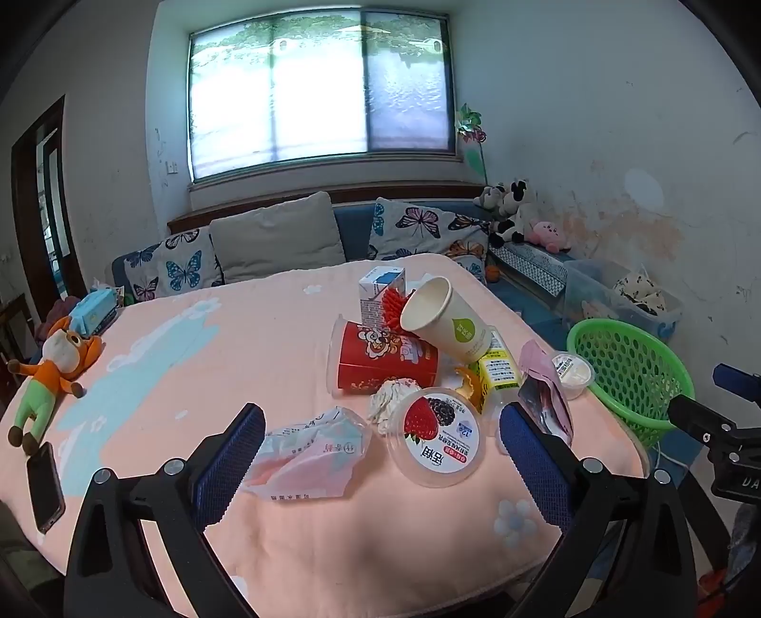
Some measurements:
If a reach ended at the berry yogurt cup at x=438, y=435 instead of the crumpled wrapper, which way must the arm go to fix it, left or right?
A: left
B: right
A: left
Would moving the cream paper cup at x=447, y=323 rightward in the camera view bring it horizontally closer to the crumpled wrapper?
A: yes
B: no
B: no
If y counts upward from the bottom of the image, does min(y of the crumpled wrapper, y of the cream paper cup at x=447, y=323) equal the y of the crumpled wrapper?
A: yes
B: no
A: yes
